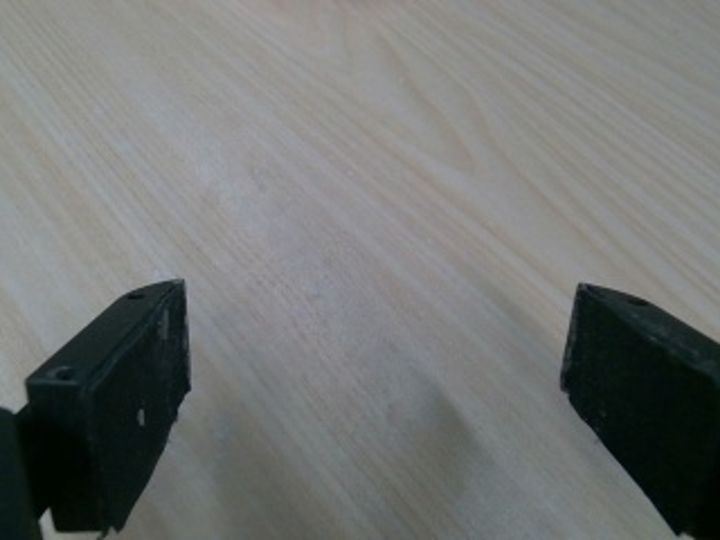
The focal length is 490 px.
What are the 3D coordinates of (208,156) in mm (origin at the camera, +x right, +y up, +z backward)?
(-45, 34, -142)

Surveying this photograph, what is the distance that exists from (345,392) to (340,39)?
0.416ft

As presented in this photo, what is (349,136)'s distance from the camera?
0.157m

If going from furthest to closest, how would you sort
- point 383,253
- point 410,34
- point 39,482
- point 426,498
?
point 410,34 > point 383,253 > point 426,498 > point 39,482

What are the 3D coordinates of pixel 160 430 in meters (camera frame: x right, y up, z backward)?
(-0.032, -0.026, -0.077)

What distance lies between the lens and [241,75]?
159 millimetres

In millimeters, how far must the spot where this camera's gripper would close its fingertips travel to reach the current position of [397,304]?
23

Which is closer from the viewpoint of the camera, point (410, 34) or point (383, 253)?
point (383, 253)

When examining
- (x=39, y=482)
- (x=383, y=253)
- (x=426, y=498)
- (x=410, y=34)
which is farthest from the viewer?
(x=410, y=34)

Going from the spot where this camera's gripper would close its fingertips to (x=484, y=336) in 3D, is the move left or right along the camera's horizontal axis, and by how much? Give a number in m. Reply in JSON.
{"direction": "right", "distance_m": 0.033}

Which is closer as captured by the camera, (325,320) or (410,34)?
(325,320)

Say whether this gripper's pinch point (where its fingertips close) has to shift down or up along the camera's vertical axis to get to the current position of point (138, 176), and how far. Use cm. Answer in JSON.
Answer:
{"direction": "up", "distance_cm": 3.3}

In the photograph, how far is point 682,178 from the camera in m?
0.182

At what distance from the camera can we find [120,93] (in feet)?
0.475

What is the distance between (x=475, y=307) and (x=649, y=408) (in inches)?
2.47

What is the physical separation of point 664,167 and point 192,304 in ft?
0.556

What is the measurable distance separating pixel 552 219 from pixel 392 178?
0.053 metres

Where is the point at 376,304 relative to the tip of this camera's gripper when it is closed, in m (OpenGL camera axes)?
(0.003, -0.003, -0.020)

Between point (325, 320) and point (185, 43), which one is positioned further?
point (185, 43)

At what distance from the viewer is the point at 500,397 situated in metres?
0.129

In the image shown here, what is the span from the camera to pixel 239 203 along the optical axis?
0.137 m

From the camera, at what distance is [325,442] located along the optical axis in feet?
0.376

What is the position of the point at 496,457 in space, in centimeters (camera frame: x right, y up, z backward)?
(3.3, -4.6, -12.2)

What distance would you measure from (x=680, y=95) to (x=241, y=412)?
20.8 cm

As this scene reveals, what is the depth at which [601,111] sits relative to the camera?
0.620 feet

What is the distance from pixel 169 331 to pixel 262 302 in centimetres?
4.7

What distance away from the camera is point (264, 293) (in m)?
0.127
